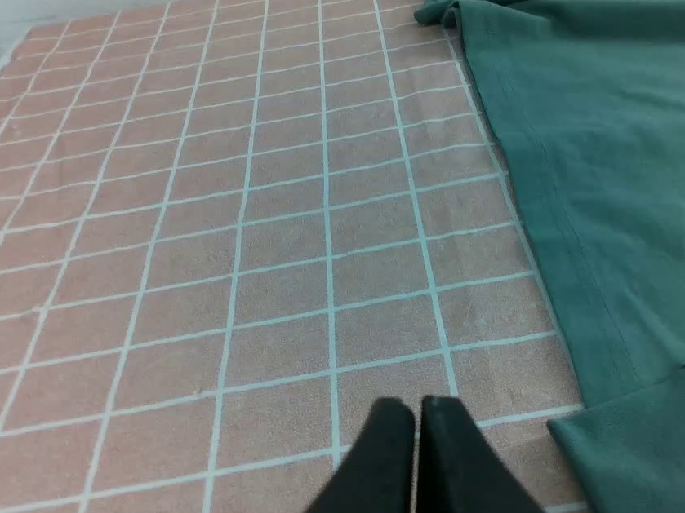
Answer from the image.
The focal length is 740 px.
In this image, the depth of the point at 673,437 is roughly 24.7cm.
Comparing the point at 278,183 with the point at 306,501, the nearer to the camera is the point at 306,501.
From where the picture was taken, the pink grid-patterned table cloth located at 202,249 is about 39.8cm away.
